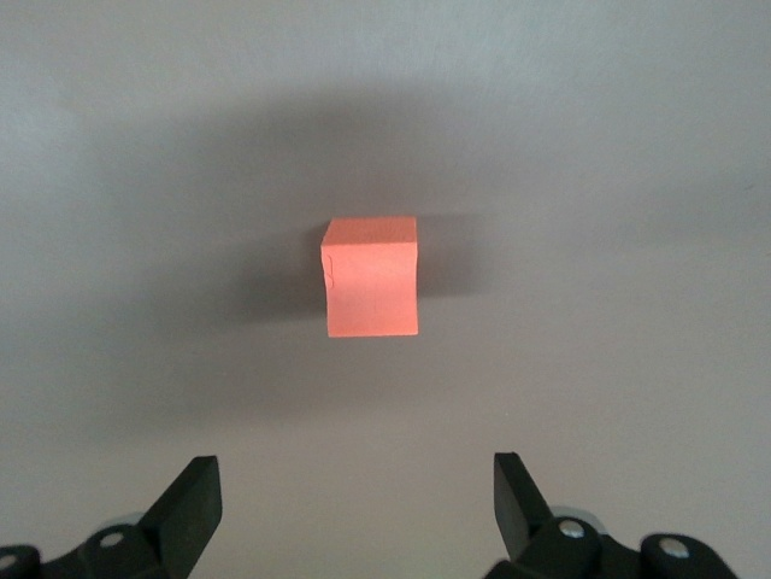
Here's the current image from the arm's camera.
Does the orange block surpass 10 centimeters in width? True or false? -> False.
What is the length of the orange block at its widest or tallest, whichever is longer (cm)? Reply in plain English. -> 8.5 centimeters, roughly.
